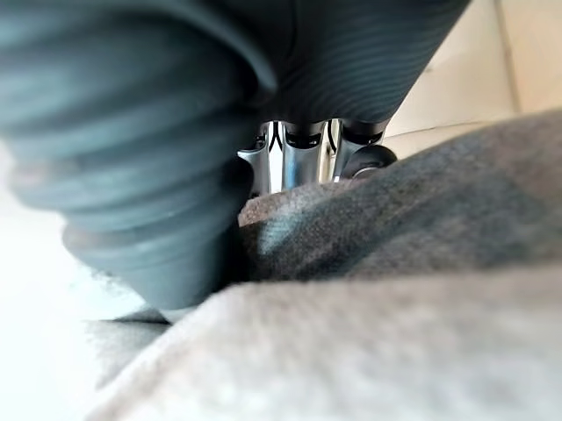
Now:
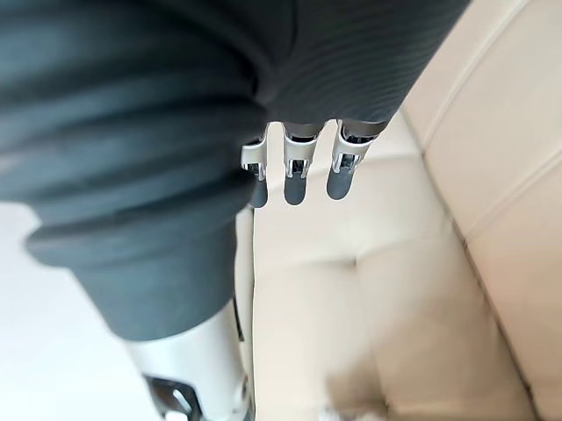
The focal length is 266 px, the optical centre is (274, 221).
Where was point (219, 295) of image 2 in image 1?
on the gripper
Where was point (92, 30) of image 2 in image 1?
on the gripper
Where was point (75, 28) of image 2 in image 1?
on the gripper
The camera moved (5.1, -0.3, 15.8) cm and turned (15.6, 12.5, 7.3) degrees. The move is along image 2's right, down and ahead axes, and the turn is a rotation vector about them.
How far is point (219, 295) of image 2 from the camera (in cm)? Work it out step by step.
Same point in image 1: it moves with the camera, so can't triangulate
Estimated depth ~ 6.3 cm
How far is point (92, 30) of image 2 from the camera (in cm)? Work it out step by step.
Same point in image 1: it moves with the camera, so can't triangulate
Estimated depth ~ 3.2 cm
